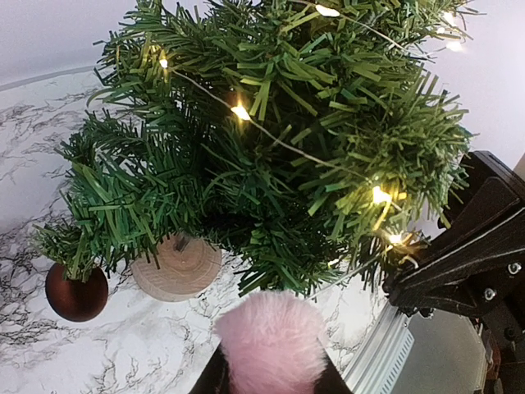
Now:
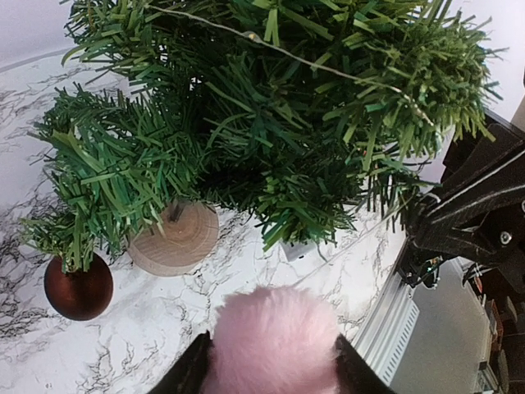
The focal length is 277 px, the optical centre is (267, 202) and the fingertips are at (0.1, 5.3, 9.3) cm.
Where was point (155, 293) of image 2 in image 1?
[162, 313]
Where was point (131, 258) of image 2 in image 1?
[135, 279]
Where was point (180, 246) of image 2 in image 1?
[181, 275]
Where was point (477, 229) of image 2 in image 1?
[462, 281]
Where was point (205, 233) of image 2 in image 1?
[207, 267]
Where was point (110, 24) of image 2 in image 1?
[131, 75]
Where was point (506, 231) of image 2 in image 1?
[491, 287]
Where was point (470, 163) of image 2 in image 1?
[456, 227]
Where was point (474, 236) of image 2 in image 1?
[457, 290]
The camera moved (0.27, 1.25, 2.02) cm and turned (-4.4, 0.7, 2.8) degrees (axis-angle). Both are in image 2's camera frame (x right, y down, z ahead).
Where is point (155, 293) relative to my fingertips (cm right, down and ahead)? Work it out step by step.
In image 1: (162, 313)
Lens distortion: too large to triangulate
Depth by eye ≈ 29.0 cm
Right of the camera ≈ -12.9 cm
Down from the camera ≈ 10.4 cm
From the fingertips = (right, down, depth) − fingertips = (-12.9, 10.4, 29.0) − (0.1, 5.3, 9.3) = (-13.0, 5.1, 19.7) cm
Between the fingers? no
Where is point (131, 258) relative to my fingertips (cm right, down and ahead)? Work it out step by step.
In image 1: (135, 279)
Lens distortion: too large to triangulate
Depth by eye ≈ 29.3 cm
Right of the camera ≈ -15.9 cm
Down from the camera ≈ 6.6 cm
From the fingertips = (right, down, depth) − fingertips = (-15.9, 6.6, 29.3) − (0.1, 5.3, 9.3) = (-16.0, 1.3, 20.0) cm
Between the fingers? no
